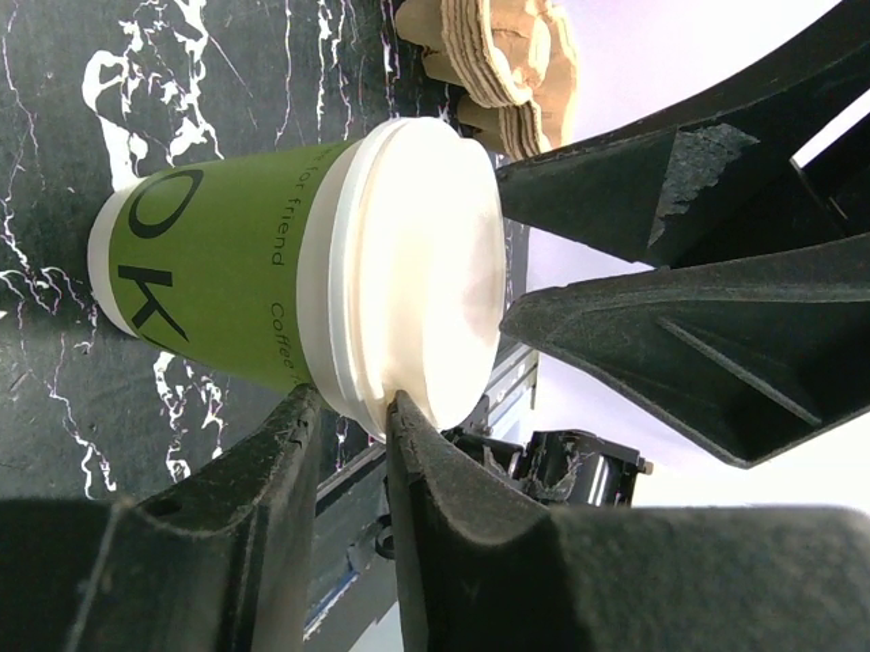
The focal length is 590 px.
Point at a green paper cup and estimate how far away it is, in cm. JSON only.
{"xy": [298, 265], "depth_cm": 13.7}
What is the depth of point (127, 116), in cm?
19.9
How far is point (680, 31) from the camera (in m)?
0.576
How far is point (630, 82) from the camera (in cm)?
61.0
